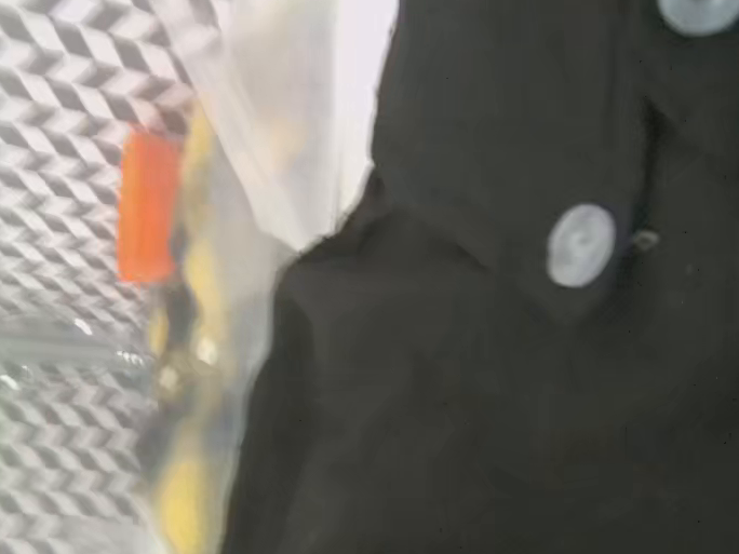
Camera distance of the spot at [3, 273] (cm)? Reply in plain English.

The estimated depth of the spot at [3, 273] from the camera is 70 cm.

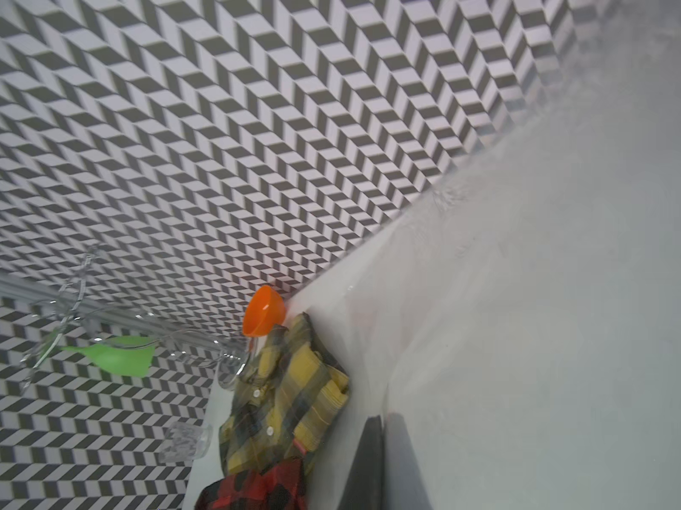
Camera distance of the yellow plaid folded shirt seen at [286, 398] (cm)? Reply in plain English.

The estimated depth of the yellow plaid folded shirt seen at [286, 398] from the camera is 41 cm.

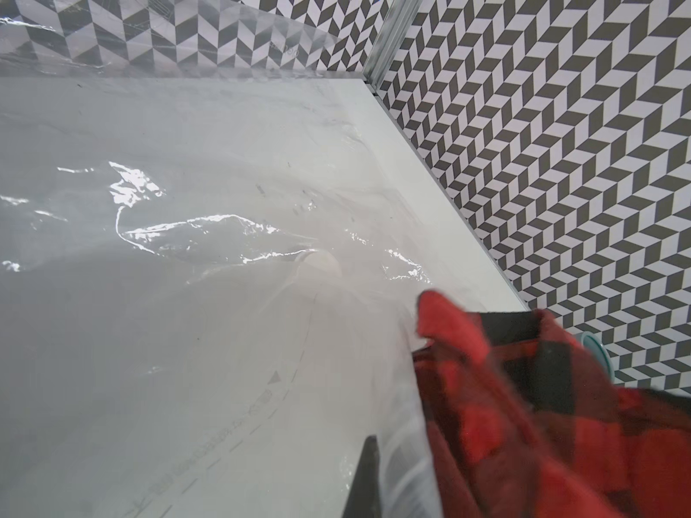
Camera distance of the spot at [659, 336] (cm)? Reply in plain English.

The estimated depth of the spot at [659, 336] from the camera is 44 cm.

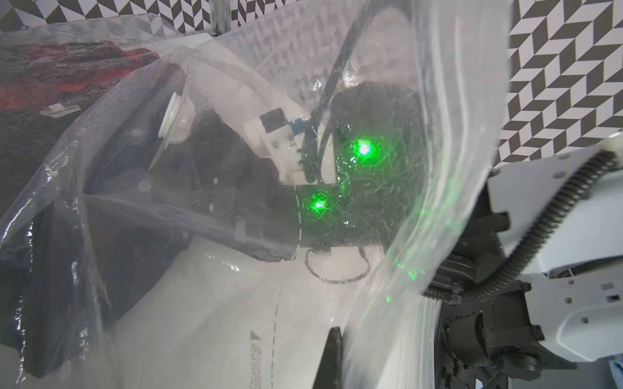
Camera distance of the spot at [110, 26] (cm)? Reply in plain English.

The estimated depth of the spot at [110, 26] from the camera is 38 cm.

